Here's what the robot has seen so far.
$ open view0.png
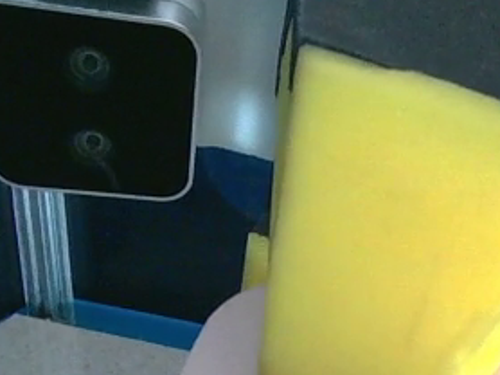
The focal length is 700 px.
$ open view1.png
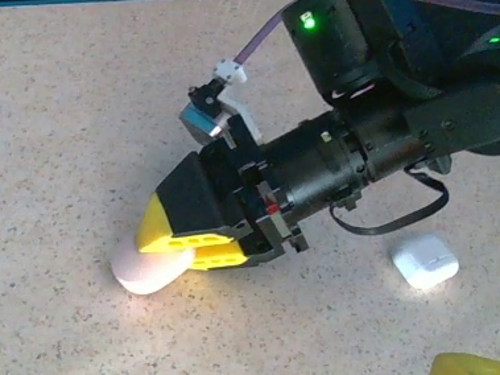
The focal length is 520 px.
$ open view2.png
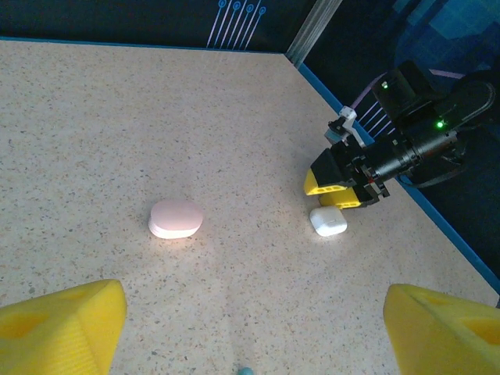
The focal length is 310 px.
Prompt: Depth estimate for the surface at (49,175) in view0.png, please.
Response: Looks like 15.4 centimetres.

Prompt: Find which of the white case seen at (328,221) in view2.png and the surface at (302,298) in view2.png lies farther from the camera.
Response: The white case seen at (328,221) in view2.png sits farther back.

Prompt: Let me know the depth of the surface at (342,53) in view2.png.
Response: The camera is 74.3 centimetres from the surface at (342,53) in view2.png.

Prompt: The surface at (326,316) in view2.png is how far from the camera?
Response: Roughly 37.2 centimetres.

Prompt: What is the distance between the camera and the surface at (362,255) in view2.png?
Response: Its depth is about 46.4 centimetres.

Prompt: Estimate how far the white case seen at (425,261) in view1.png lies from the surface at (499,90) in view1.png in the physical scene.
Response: Around 22.2 centimetres, point to point.

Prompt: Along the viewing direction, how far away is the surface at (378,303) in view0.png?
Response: Maybe 6.1 centimetres.

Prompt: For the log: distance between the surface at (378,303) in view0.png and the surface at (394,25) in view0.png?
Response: roughly 2.7 centimetres

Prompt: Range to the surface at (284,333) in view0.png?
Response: 6.3 centimetres or so.

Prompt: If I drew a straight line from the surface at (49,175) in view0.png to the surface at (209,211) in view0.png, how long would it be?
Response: Roughly 59.1 centimetres.

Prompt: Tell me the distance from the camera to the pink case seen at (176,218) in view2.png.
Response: It's roughly 33.2 centimetres from the lens.

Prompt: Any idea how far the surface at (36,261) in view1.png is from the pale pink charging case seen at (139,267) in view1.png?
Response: Roughly 7.1 centimetres.

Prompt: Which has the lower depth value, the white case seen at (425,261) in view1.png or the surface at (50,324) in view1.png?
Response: The surface at (50,324) in view1.png is closer to the camera.

